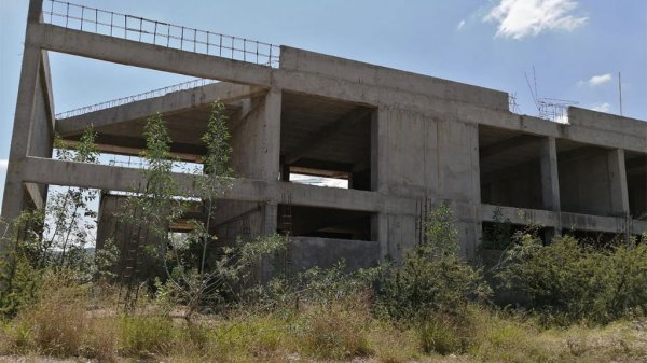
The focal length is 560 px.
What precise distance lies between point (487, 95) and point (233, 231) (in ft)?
37.6

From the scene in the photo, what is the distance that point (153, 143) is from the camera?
9.84 meters

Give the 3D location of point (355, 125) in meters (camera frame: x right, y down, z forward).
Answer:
(1.31, -2.32, 22.94)

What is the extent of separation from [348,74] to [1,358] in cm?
1465

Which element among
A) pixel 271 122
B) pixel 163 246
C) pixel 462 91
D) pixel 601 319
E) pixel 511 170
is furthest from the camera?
pixel 511 170

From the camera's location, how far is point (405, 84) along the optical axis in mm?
20609

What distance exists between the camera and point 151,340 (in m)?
8.64

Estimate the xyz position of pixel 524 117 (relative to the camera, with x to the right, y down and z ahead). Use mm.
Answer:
(8335, -2637, 23016)

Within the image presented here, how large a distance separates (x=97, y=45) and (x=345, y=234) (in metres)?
21.7

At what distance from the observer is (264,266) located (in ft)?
55.6

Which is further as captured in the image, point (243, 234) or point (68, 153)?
point (243, 234)

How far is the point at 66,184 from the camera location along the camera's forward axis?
15383 mm

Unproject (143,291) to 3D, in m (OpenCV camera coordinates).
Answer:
(-3.56, 2.18, 11.01)

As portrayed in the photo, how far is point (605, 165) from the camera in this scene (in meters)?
25.9

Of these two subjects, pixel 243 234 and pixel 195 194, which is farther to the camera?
pixel 243 234

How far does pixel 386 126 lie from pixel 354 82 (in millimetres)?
1951

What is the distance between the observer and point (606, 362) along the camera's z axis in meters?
9.85

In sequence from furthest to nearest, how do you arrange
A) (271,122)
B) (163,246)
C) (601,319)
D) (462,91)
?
(462,91)
(271,122)
(601,319)
(163,246)

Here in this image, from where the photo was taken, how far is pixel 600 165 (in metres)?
26.2

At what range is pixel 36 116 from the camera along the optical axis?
57.8 ft

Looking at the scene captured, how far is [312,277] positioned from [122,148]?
52.0 ft

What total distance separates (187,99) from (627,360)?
1568 cm

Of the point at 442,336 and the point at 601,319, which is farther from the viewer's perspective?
the point at 601,319
